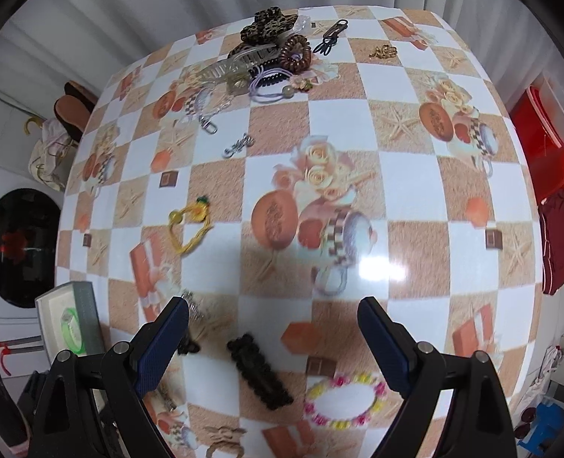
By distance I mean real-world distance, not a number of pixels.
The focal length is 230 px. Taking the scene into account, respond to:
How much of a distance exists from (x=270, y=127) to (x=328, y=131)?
59 mm

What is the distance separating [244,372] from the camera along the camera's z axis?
17.4 cm

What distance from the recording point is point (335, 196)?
193 millimetres

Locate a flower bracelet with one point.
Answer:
(343,399)

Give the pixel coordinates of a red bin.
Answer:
[539, 133]

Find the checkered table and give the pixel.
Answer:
(409, 170)

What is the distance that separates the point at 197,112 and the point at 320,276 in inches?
9.40

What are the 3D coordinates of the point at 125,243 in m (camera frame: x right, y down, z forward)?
(-0.191, 0.016, 0.233)

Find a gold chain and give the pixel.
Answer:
[384, 51]

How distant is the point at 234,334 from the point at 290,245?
96 millimetres

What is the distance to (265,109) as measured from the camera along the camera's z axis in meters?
0.226

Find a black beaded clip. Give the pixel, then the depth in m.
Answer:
(260, 371), 0.169 m

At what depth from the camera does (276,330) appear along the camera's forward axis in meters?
0.182

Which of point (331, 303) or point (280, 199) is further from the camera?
point (280, 199)

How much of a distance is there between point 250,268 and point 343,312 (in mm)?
88

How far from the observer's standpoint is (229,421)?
17.1 cm

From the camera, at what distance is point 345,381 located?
161mm

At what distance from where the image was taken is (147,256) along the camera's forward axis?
0.223 metres

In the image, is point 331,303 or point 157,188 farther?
point 157,188

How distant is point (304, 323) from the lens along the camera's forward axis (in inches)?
7.05

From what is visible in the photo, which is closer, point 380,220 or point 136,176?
point 380,220

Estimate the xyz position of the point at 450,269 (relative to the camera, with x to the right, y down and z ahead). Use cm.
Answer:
(14.9, 3.4, 16.0)
